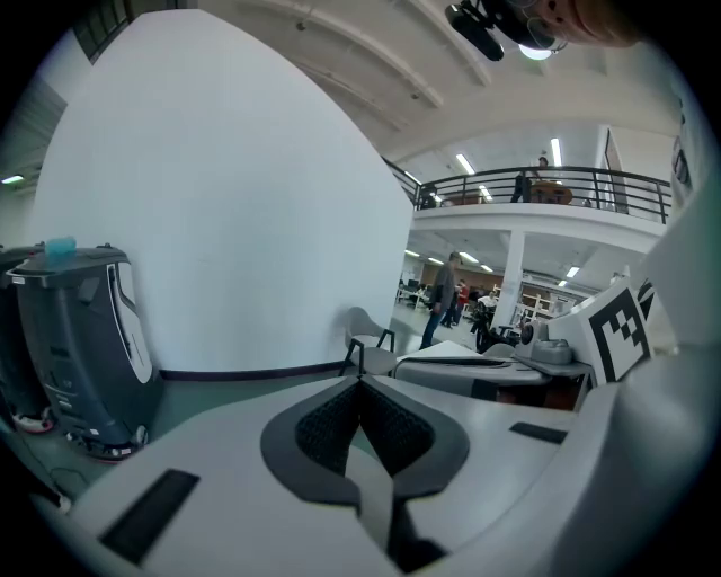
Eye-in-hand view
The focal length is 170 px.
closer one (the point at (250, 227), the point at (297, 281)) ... the point at (250, 227)
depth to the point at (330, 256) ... 1.51m
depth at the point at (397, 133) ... 4.39m
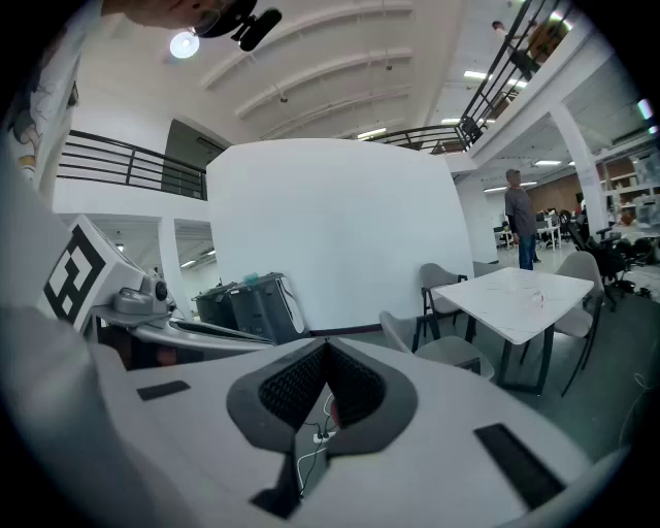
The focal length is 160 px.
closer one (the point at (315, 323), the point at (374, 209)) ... the point at (374, 209)
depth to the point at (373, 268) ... 1.93m
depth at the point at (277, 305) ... 1.69m
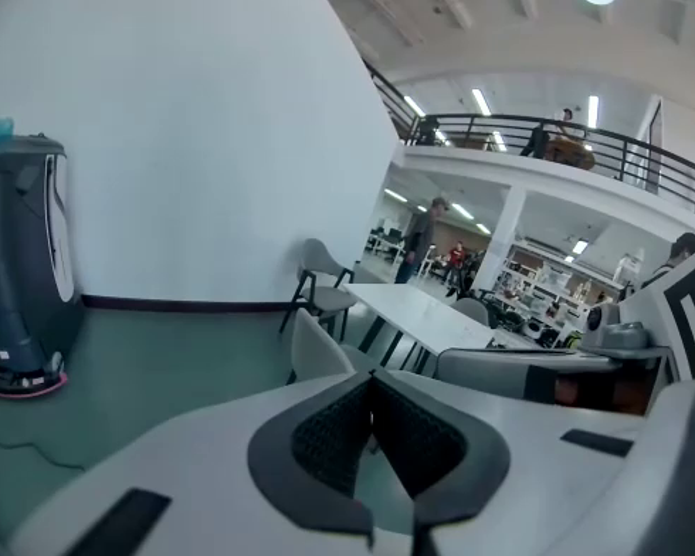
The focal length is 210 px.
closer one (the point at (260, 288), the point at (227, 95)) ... the point at (227, 95)
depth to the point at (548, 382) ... 0.08m
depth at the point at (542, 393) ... 0.08m
